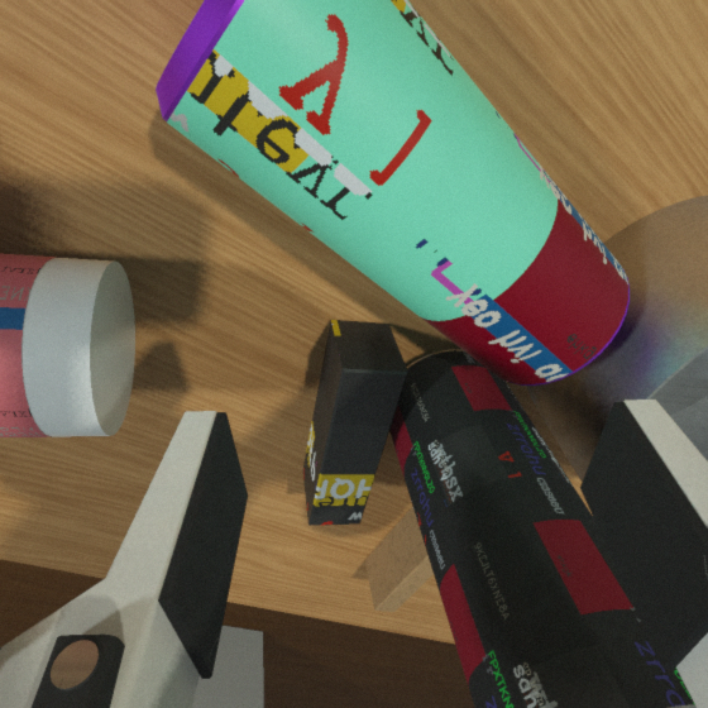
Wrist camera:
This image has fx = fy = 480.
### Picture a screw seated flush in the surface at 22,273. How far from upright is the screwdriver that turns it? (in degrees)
roughly 83°

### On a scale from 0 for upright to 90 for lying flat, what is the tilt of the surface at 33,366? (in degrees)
roughly 65°

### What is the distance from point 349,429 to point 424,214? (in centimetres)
roughly 9 centimetres

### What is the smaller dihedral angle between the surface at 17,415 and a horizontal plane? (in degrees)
roughly 7°

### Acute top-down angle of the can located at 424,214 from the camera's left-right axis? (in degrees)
roughly 43°

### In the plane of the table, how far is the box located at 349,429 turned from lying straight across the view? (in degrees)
roughly 79°

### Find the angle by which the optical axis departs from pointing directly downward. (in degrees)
roughly 38°

